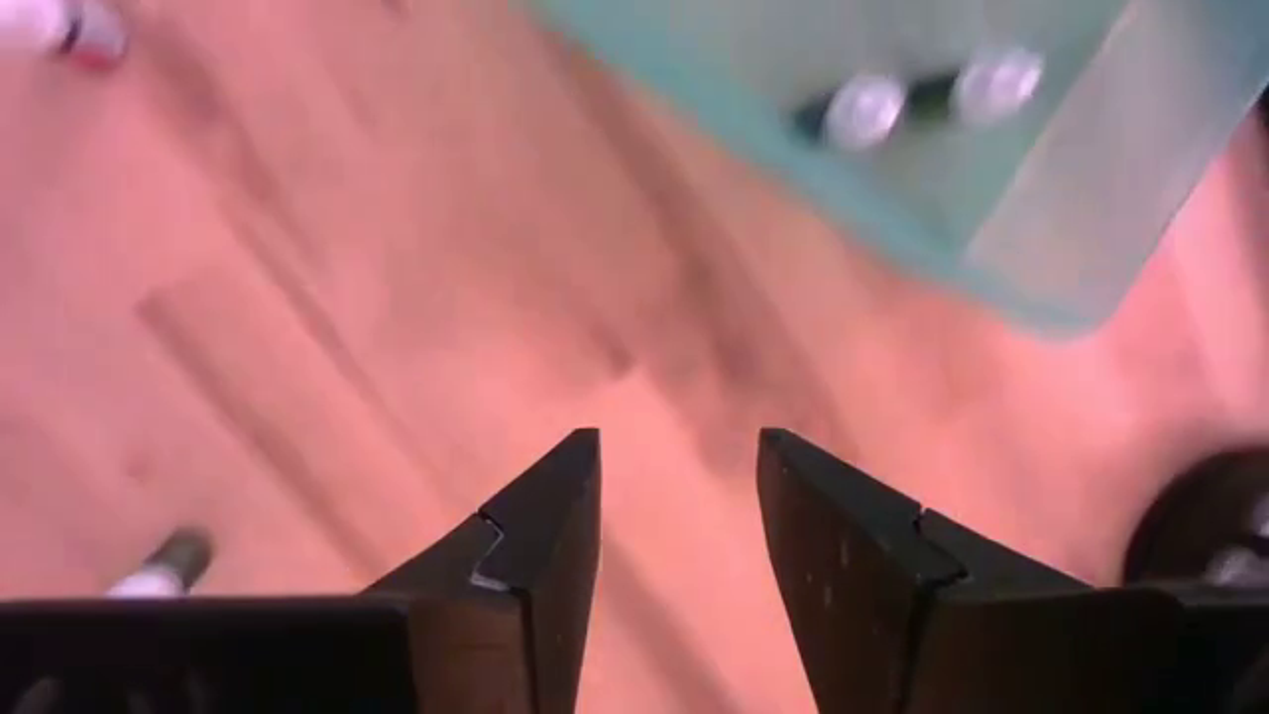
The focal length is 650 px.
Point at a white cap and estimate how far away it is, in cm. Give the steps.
Location: (865, 108)
Endpoints: (832, 102), (896, 123)
Size in the image = sqrt((896 - 832)**2 + (123 - 102)**2) = 67 px
Physical size ~ 2.1 cm
Depth = focal length * physical size / size in the image = 650 * 2.1 / 67 = 20.4 cm
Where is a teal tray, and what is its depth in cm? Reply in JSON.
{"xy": [1024, 207], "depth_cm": 25.7}
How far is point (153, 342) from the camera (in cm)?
21.4
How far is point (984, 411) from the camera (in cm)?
27.5
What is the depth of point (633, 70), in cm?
22.1
